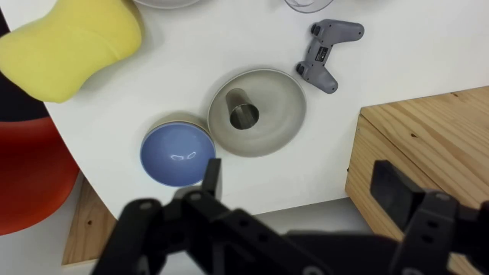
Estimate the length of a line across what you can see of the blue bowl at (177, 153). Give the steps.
True span: about 15.0 cm
Edge pixels: (140, 154), (216, 154)
Span in pixels = 216 - 140 = 76 px
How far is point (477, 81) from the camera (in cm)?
72.5
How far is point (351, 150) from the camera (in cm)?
78.6
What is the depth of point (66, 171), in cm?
72.0
